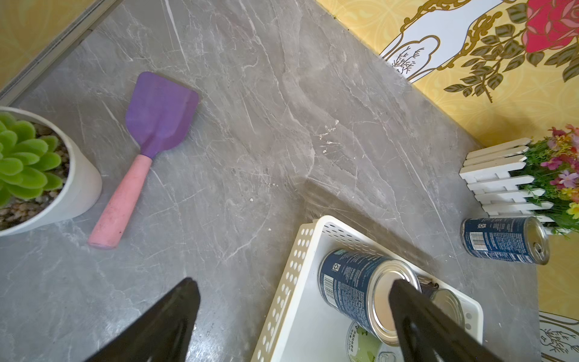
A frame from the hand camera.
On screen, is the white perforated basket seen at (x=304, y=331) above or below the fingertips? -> below
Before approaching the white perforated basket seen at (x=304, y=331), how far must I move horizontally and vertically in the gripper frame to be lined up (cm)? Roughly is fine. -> 2 centimeters right; 24 centimeters down
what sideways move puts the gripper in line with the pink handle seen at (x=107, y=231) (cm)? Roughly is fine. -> 19 centimeters left
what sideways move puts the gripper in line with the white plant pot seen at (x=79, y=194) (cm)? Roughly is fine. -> 19 centimeters left
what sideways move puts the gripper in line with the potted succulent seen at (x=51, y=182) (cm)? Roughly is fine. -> 18 centimeters left
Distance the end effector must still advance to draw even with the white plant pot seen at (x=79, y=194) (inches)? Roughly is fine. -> 4 inches
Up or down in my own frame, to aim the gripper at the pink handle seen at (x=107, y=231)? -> down
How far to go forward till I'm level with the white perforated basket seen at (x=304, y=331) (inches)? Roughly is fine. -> 4 inches
